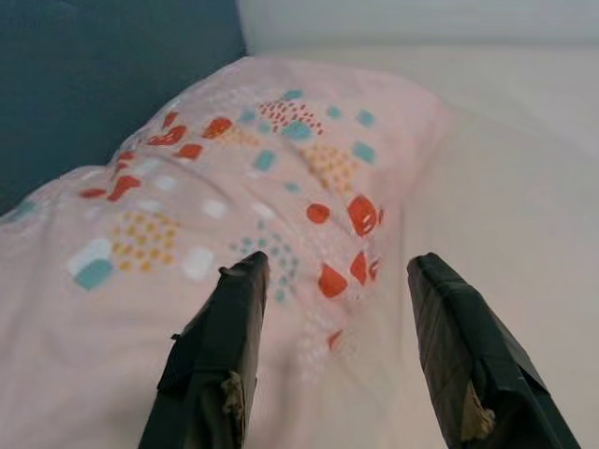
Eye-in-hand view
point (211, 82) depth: 19 in
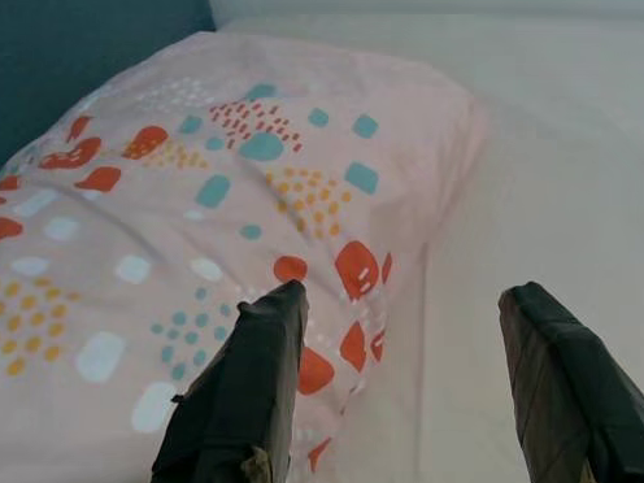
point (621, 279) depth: 16 in
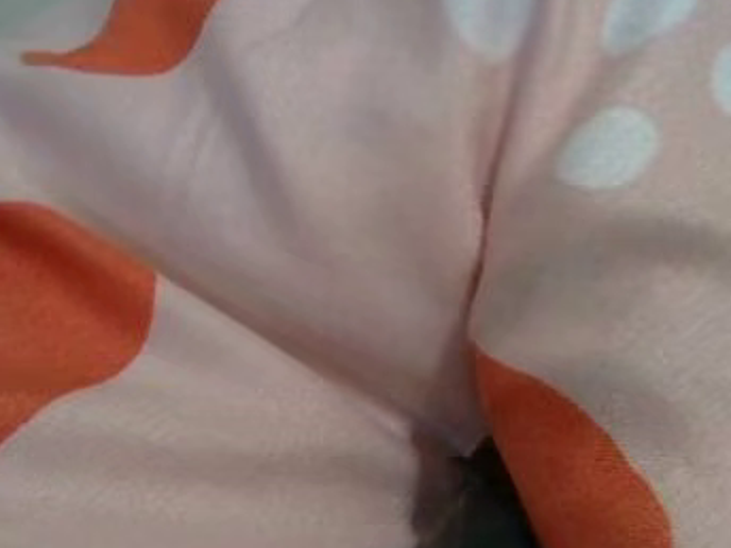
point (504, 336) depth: 3 in
